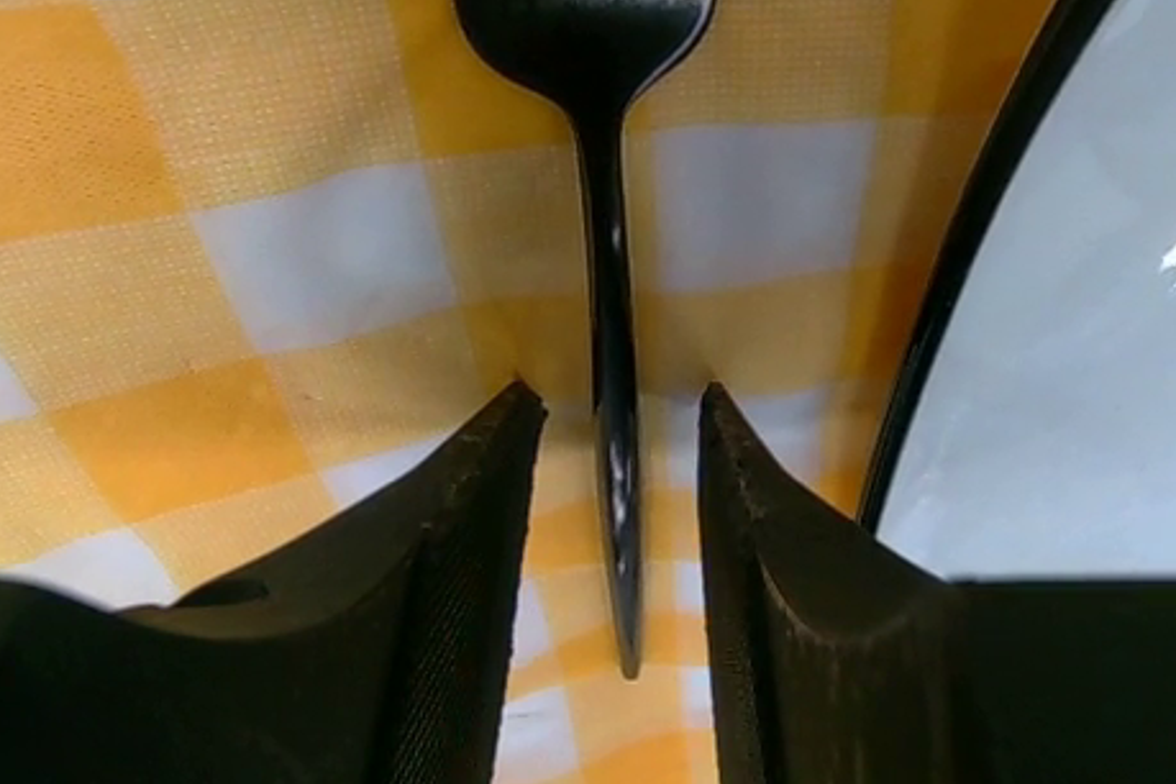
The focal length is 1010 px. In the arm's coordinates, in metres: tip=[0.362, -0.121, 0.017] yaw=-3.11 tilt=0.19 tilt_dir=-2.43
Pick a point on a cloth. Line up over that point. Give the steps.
Cloth: at (198, 226)
Spot straight below the gripper: (609, 398)
Error right in the image ≈ -0.046 m
Error up in the image ≈ 0.043 m
Image right, in the arm's axes = (cos(yaw), sin(yaw)) = (cos(-3.11), sin(-3.11)) = (-1.000, -0.032)
Image up, in the arm's axes = (-sin(yaw), cos(yaw)) = (0.032, -1.000)
Move = error right × image right + error up × image up = -0.046 × (-1.000, -0.032) + 0.043 × (0.032, -1.000) = (0.047, -0.042) m
Target = tip + move = (0.362, -0.121) + (0.047, -0.042) = (0.409, -0.163) m
Distance to move = √(0.047² + (-0.042)²) = 0.063 m
Already lined up (within 0.02 m)? 0.063 ≥ 0.02, so no
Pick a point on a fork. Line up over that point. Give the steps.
Fork: at (580, 14)
Spot straight below the gripper: (609, 398)
Error right in the image ≈ -0.002 m
Error up in the image ≈ 0.066 m
Image right, in the arm's axes = (cos(yaw), sin(yaw)) = (cos(-3.11), sin(-3.11)) = (-1.000, -0.032)
Image up, in the arm's axes = (-sin(yaw), cos(yaw)) = (0.032, -1.000)
Move = error right × image right + error up × image up = -0.002 × (-1.000, -0.032) + 0.066 × (0.032, -1.000) = (0.004, -0.066) m
Target = tip + move = (0.362, -0.121) + (0.004, -0.066) = (0.366, -0.187) m
Distance to move = √(0.004² + (-0.066)²) = 0.066 m
Already lined up (within 0.02 m)? 0.066 ≥ 0.02, so no
